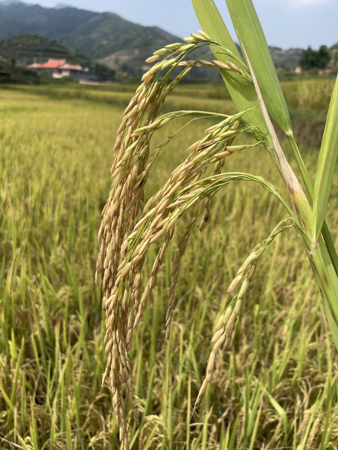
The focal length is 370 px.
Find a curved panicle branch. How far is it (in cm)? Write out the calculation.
Location: (168, 210)
Opposite edges: (124, 447), (206, 37)
Apparent size = √((206 − 124)² + (447 − 37)²) = 418 px
Actual size ≈ 20.0 cm
Depth = focal length × actual size / apparent size = 370 × 20.0 / 418 = 17.7 cm
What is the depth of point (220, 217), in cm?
20.7
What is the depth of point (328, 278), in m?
0.177
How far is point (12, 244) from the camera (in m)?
0.195
